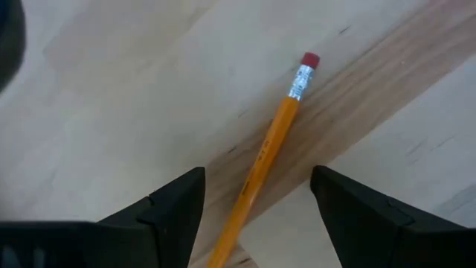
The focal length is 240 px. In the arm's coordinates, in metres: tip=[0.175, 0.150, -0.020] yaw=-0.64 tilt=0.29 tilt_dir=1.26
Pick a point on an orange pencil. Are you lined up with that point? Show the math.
Orange pencil: at (271, 146)
Going straight down, the gripper lands at: (261, 178)
Error right in the picture ≈ 0.004 m
Error up in the picture ≈ 0.015 m
Picture right, in the arm's axes = (cos(yaw), sin(yaw)) = (cos(-0.64), sin(-0.64)) = (0.802, -0.597)
Picture up, in the arm's axes = (-sin(yaw), cos(yaw)) = (0.597, 0.802)
Move = error right × picture right + error up × picture up = 0.004 × (0.802, -0.597) + 0.015 × (0.597, 0.802) = (0.012, 0.010) m
Target = tip + move = (0.175, 0.150) + (0.012, 0.010) = (0.187, 0.160) m
Distance to move = √(0.012² + 0.010²) = 0.016 m
Lined up (within 0.02 m)? 0.016 < 0.02, so yes
